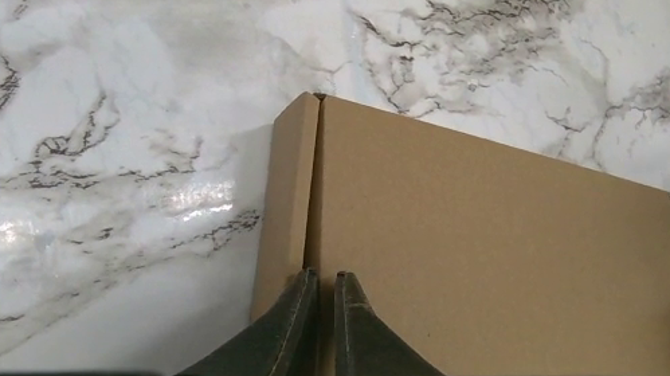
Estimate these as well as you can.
What is the Euclidean distance from the gripper fingertips to the box at pixel x=516, y=263? Use cm. Leave out the unit.

7.7

